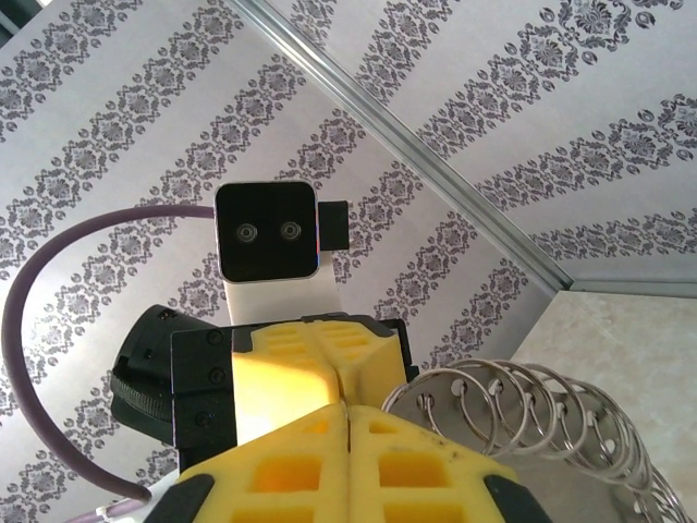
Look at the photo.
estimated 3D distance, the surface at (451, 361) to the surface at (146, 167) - 61.1 cm
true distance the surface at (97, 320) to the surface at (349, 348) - 67.2 cm
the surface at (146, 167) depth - 68.0 cm
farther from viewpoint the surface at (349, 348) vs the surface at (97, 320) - The surface at (97, 320)
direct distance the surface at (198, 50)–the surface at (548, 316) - 73.3 cm
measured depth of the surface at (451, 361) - 77.0 cm
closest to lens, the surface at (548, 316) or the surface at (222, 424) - The surface at (222, 424)
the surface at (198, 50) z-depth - 69.5 cm
